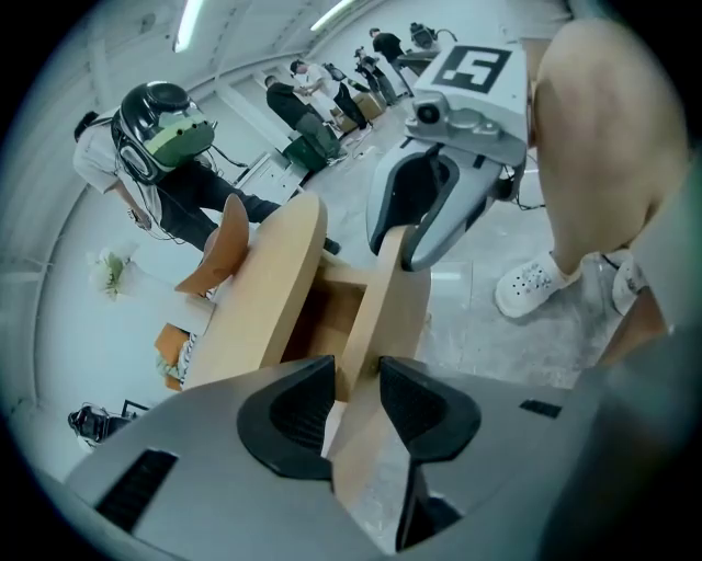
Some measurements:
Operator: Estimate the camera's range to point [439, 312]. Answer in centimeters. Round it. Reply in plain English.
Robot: 46 centimetres from the camera.
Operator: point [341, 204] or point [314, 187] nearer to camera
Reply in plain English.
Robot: The closer one is point [341, 204].
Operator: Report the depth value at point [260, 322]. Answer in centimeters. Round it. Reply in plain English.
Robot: Somewhere near 13 centimetres.
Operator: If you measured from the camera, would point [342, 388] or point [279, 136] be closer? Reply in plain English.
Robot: The closer one is point [342, 388].
